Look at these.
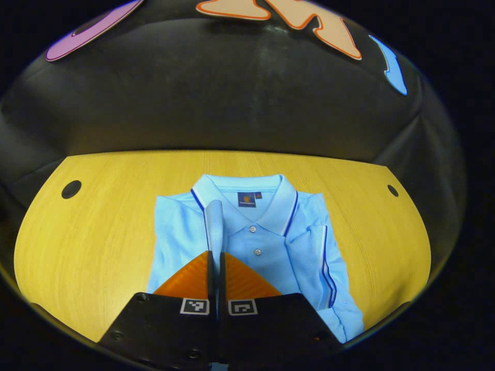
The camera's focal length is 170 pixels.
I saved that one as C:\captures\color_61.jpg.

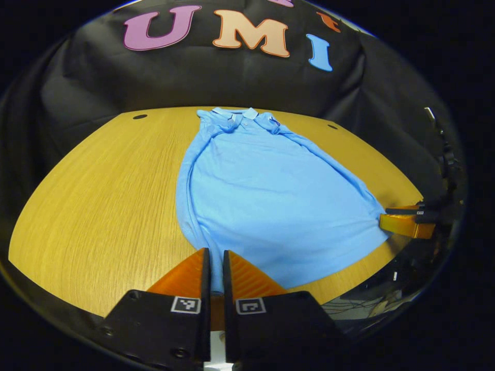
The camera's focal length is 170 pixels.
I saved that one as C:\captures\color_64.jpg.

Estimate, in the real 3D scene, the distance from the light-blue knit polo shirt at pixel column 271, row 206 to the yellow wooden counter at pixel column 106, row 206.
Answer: around 0.220 meters
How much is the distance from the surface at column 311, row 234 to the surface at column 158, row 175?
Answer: around 0.231 meters
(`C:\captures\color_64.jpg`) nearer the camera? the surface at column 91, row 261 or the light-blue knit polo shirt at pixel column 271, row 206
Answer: the surface at column 91, row 261
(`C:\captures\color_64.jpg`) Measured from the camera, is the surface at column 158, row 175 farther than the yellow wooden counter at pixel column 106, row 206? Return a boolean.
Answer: true
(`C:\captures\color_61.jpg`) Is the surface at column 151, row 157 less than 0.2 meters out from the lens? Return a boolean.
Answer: false
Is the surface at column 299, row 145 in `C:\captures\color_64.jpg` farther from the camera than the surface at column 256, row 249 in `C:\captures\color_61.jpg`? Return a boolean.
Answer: true
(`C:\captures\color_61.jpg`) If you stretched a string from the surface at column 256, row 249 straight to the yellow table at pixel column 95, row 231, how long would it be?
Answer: around 0.222 meters
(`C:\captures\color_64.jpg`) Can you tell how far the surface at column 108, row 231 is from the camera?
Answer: around 0.129 meters
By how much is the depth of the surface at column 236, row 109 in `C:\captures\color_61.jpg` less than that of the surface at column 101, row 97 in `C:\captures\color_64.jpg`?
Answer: 0.128 meters
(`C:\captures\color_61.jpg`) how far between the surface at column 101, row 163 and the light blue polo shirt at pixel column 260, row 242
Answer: around 0.354 meters
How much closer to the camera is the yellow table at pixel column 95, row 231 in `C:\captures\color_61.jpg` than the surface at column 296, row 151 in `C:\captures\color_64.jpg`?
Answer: 0.205 meters
